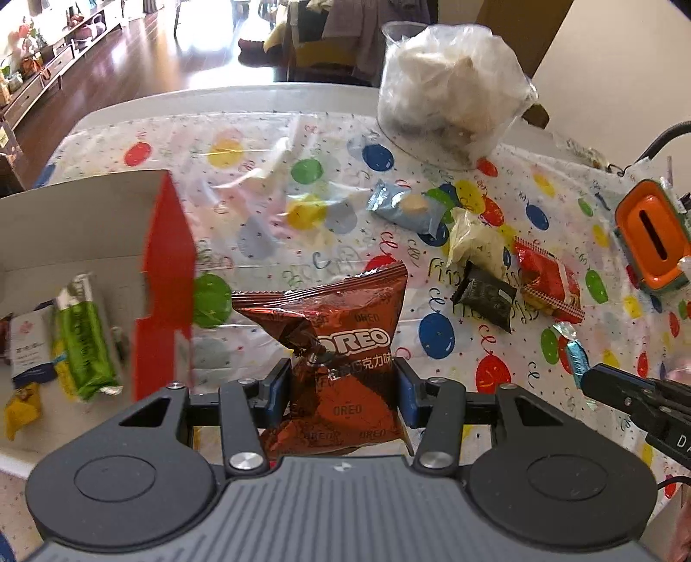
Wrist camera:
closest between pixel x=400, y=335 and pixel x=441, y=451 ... Pixel x=441, y=451.
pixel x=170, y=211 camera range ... 20.3 cm.
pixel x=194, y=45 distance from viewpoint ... 200.5 cm.
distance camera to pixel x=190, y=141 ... 35.8 cm.
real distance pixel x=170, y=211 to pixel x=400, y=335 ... 21.6 cm.
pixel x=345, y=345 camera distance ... 12.6 cm.
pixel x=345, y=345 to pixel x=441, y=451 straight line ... 7.0 cm.
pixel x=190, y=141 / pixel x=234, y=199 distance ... 13.1 cm.
